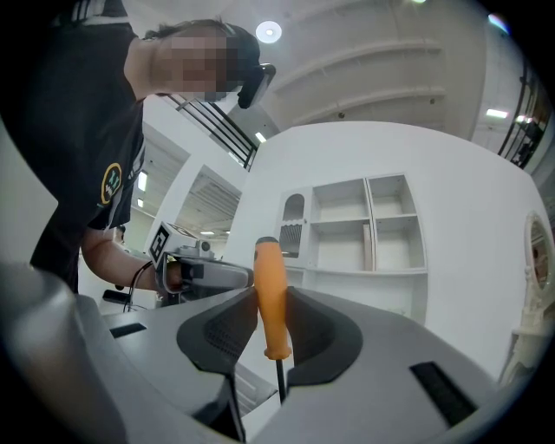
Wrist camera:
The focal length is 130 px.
### depth of the orange handle at <269, 295>
Reply in plain English.
It's about 0.4 ft away.

### depth of point <184, 138>
Reply in plain English.
It's about 4.5 ft away.

### depth of point <170, 136>
Reply in plain English.
It's about 4.0 ft away.

### depth of point <217, 169>
Reply in plain English.
It's about 5.9 ft away.

### depth of point <244, 258>
Reply in plain English.
It's about 4.8 ft away.

### depth of point <223, 212>
Reply in plain English.
It's about 11.3 ft away.

### Point <302, 107> and point <263, 159>: which of them is farther from the lens? Reply in plain English.
Point <302, 107>, it's more distant.

### Please give distance of point <170, 136> from the orange handle at <269, 295>. Reply in plain English.
It comes to 6.9 ft.

